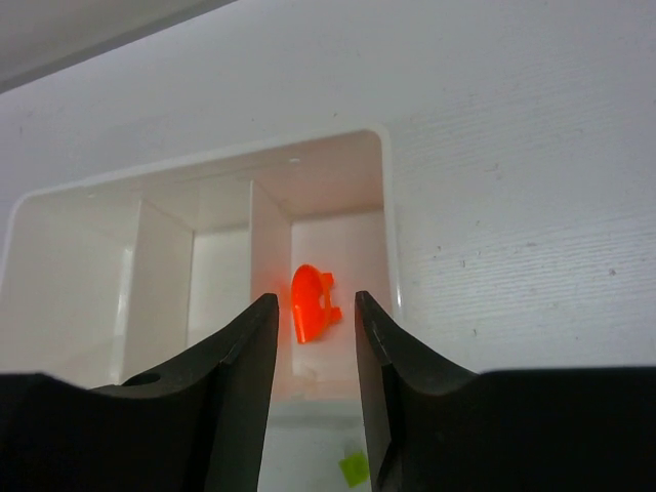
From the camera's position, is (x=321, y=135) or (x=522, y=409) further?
(x=321, y=135)

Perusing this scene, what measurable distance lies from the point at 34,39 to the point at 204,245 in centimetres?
34.7

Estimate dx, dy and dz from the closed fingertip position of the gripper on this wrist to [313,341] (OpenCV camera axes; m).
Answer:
(-0.006, 0.045, 0.131)

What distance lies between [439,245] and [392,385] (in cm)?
21.9

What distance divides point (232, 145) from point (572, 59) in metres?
0.27

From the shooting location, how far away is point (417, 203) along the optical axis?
0.29 metres

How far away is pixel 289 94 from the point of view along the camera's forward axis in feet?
1.14

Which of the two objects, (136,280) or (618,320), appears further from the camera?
(136,280)

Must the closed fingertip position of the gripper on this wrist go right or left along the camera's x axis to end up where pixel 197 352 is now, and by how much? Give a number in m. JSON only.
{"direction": "left", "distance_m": 0.025}

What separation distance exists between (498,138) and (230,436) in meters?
0.27

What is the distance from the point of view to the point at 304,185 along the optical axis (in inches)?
10.22

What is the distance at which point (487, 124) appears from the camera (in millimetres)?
287

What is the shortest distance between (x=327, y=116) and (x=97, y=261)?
223 millimetres

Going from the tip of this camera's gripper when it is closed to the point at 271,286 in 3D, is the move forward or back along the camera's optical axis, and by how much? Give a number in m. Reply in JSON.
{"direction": "forward", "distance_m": 0.108}

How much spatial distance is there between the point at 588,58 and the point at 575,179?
91mm

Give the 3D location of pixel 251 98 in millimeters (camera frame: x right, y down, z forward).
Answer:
(-70, -134, 359)

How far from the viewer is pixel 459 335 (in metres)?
0.26

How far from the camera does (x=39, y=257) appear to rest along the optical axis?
0.29 m

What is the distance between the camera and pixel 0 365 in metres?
0.26

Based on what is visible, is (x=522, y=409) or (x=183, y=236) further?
(x=183, y=236)

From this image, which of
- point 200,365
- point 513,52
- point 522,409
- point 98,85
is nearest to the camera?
point 522,409

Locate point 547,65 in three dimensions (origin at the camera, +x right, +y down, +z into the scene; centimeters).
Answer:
(15.5, -13.1, 28.5)

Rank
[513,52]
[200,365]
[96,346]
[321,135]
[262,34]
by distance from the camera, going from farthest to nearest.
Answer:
[262,34] > [96,346] > [513,52] > [321,135] > [200,365]

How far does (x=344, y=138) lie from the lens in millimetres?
214

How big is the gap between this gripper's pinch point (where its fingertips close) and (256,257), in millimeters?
101

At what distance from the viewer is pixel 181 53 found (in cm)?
40.3

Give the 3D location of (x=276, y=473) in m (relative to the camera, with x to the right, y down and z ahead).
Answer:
(-0.036, 0.149, 0.268)
